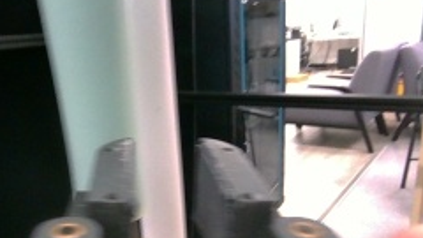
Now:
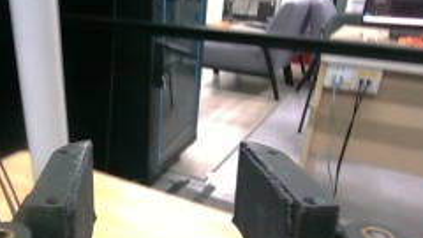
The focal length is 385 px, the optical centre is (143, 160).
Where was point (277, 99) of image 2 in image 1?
[371, 151]
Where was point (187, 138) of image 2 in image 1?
[274, 199]
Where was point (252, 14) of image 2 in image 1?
[332, 62]
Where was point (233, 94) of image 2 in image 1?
[320, 148]
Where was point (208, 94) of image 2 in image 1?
[292, 150]
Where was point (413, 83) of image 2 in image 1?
out of view
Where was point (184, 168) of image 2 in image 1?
hidden
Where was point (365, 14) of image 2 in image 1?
out of view
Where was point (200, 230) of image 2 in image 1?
out of view
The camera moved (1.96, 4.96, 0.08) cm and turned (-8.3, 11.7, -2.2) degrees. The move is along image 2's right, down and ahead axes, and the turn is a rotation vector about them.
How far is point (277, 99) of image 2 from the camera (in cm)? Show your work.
In image 1: (371, 151)
Lens distortion: small
With the camera's turn undone = (371, 151) rotated by (8.3, -11.7, 2.2) degrees = (278, 105)
Disparity in y = 105 − 99 = 6 px, too small to triangulate
Depth by eye ≈ 328.9 cm
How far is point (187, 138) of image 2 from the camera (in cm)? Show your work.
In image 1: (274, 199)
Lens distortion: small
With the camera's turn undone = (274, 199) rotated by (8.3, -11.7, 2.2) degrees = (190, 146)
Disparity in y = 146 − 138 = 8 px, too small to triangulate
Depth by eye ≈ 229.6 cm
